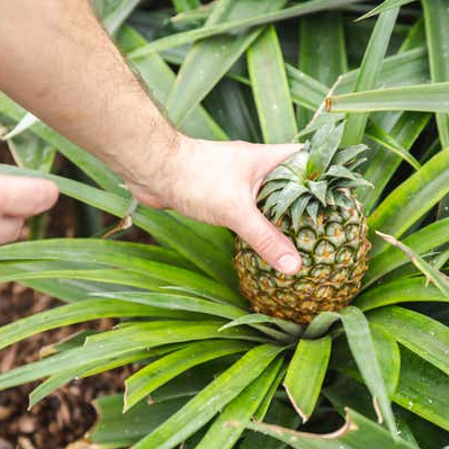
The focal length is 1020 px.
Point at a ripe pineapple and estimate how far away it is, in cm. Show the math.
Pixel: (313, 232)
Opposite edges: (290, 320), (338, 126)
Apparent size = sqrt((338 - 290)^2 + (320 - 126)^2) = 200 px
Physical size: about 17.3 cm
Distance from the camera = focal length * physical size / apparent size = 1020 * 17.3 / 200 = 88.2 cm
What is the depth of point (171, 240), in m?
0.962
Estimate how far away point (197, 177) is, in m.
0.879
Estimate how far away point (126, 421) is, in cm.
100.4
